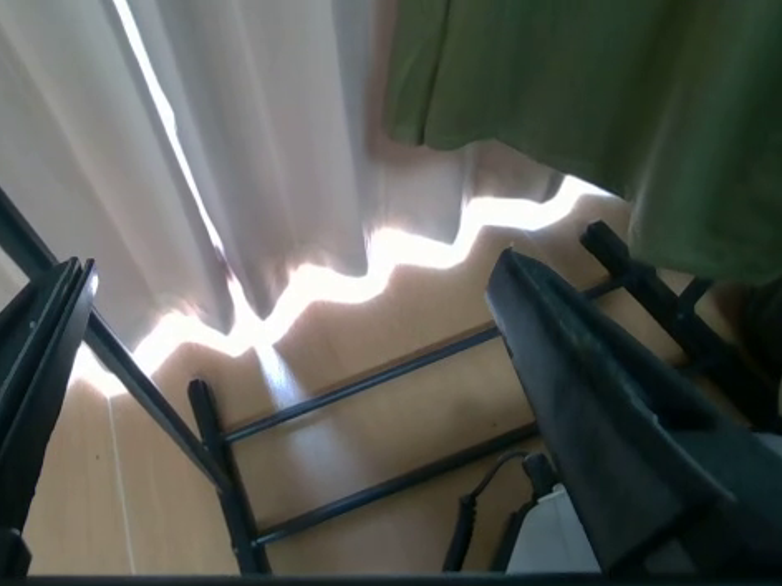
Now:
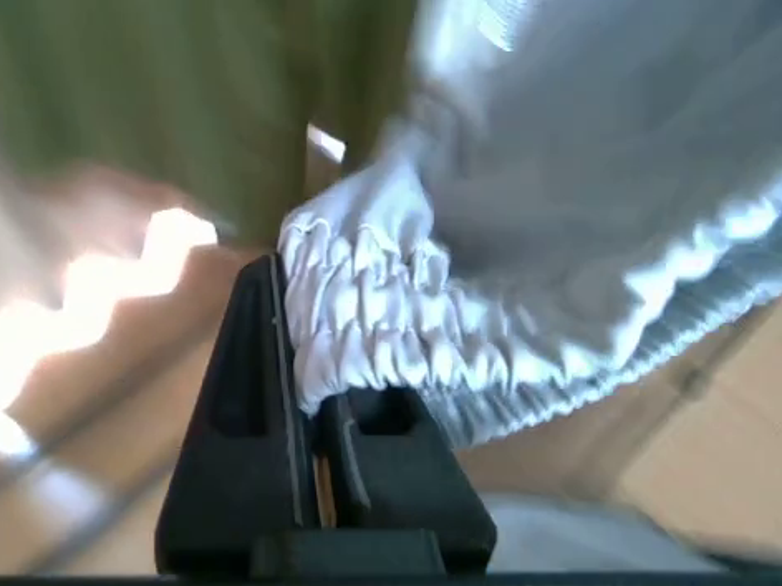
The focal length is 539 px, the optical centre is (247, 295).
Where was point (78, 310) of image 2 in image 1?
[372, 275]
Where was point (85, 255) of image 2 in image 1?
[397, 223]
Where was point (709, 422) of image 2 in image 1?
out of view
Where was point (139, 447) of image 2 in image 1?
[412, 432]
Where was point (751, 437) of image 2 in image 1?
out of view
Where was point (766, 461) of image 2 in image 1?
out of view
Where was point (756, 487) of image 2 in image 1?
out of view
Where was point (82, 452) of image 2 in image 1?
[352, 417]
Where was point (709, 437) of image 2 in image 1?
out of view
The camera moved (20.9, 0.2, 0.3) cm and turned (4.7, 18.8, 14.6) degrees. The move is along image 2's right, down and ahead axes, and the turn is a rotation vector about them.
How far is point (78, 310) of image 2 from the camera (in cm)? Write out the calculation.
In image 1: (372, 275)
Lens distortion: small
With the camera's turn undone = (372, 275) rotated by (-4.7, -18.8, -14.6) degrees = (191, 311)
Parallax in x = 191 - 78 = 113 px
Pixels from centre = 191 - 247 = -56 px
Depth = (focal length × move right - pixels from centre × move ahead) / parallax = (539 × 20.9 - (-56) × 0.3) / 113 = (11265.1 - (-16.8)) / 113 = 11281.9 / 113 = 99.8 cm
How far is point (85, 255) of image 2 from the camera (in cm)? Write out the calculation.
In image 1: (397, 223)
Lens distortion: small
With the camera's turn undone = (397, 223) rotated by (-4.7, -18.8, -14.6) degrees = (201, 257)
Parallax in x = 201 - 85 = 116 px
Pixels from centre = 201 - 247 = -46 px
Depth = (focal length × move right - pixels from centre × move ahead) / parallax = (539 × 20.9 - (-46) × 0.3) / 116 = (11265.1 - (-13.8)) / 116 = 11278.9 / 116 = 97.2 cm
